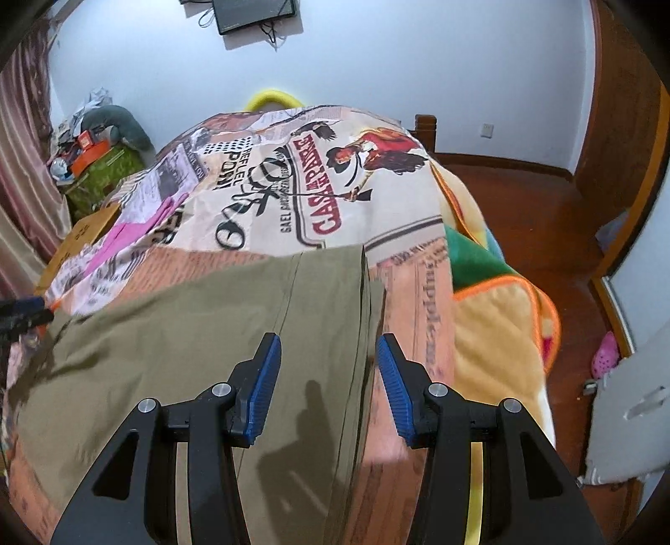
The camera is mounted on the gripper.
(1) Where in the image can you see the olive pants?
Solution: <209, 335>
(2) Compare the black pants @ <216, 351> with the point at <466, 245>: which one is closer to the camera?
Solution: I can't tell, because I don't see any black pants.
